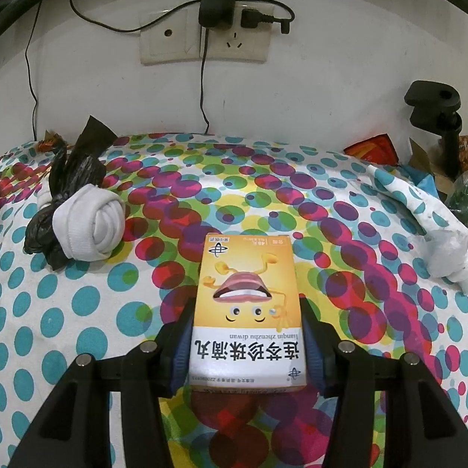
(1) Width of the yellow medicine box please. Measure in cm. Round it. Write numbers in words.
Solution: five centimetres
(2) Which of the yellow medicine box and the knotted black plastic bag is the camera farther from?
Solution: the knotted black plastic bag
(3) What's the distance to the polka-dot cloth from the camera position, in cm? Round it. Write numbers in words.
Solution: twelve centimetres
